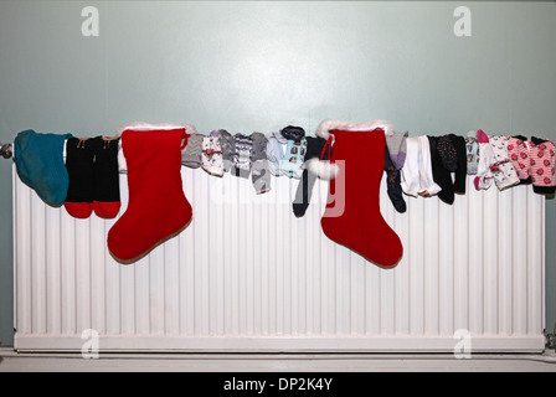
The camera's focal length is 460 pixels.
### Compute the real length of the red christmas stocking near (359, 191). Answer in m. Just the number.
0.37

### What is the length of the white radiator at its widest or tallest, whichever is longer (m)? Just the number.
1.49

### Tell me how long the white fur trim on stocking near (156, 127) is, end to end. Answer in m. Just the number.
0.21

